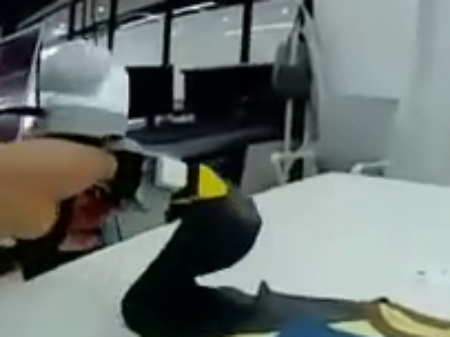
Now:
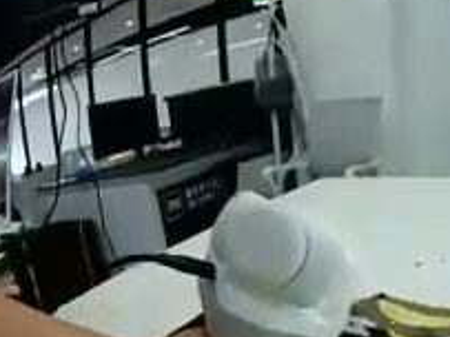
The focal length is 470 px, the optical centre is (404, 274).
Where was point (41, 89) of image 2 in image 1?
[60, 45]
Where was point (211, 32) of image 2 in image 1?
[237, 11]
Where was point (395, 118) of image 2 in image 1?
[409, 122]
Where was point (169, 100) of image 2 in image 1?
[186, 73]
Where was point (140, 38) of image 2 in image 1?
[166, 8]
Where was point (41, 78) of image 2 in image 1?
[62, 34]
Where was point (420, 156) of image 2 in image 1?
[428, 162]
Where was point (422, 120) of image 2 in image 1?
[435, 127]
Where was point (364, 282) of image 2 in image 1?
[365, 284]
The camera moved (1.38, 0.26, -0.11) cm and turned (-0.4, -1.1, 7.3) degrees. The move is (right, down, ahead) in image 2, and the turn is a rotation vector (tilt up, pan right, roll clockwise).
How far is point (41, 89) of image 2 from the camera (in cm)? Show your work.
Match in image 1: (60, 45)
Lens distortion: too large to triangulate
Depth: about 430.4 cm
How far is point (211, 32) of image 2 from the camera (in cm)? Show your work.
Match in image 1: (237, 11)
Lens distortion: too large to triangulate
Depth: about 340.6 cm
